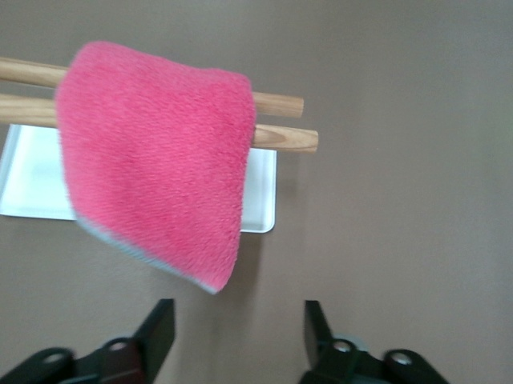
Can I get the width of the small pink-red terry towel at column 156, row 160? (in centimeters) 9.1 centimeters
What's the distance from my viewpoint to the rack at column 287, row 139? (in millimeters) 170 millimeters
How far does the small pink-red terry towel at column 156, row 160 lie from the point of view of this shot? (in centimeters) 15.6 centimeters
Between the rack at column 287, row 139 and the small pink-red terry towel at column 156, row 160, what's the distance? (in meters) 0.070 meters
